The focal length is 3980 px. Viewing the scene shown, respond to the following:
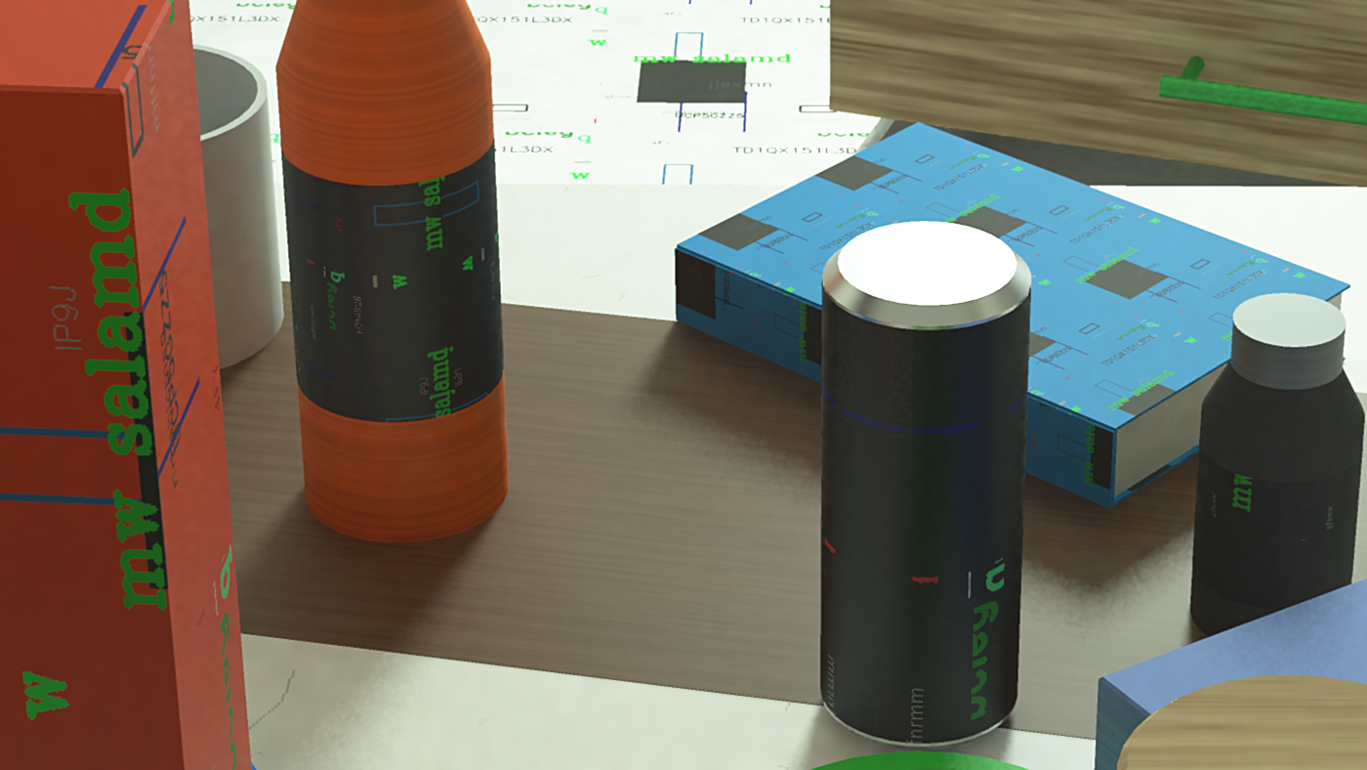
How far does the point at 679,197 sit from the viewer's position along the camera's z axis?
4.397 feet

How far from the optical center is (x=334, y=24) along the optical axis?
108.1 centimetres

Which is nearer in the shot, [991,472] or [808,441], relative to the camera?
[991,472]

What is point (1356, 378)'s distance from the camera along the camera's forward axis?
122.7 centimetres

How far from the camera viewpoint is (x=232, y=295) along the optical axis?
1.233 m

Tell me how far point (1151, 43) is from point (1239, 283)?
735 millimetres

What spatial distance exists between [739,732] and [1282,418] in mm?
167

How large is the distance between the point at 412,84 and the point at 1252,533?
0.846 ft

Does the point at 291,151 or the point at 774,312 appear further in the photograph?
the point at 774,312

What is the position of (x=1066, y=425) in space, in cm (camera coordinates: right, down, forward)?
(11.2, 1.2, 116.1)

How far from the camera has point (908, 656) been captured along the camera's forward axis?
103.6 cm

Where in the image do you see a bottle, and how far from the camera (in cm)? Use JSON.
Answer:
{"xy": [1276, 466], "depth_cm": 106.4}

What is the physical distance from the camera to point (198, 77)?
4.148 feet

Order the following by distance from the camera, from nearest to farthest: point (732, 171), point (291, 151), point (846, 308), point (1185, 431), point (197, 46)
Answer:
point (846, 308)
point (291, 151)
point (1185, 431)
point (197, 46)
point (732, 171)

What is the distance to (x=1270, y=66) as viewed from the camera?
6.328 ft

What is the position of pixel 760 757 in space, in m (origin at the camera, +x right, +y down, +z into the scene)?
(0.020, 0.099, 1.054)

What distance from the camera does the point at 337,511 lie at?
3.780 feet

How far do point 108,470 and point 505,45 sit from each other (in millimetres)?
2636
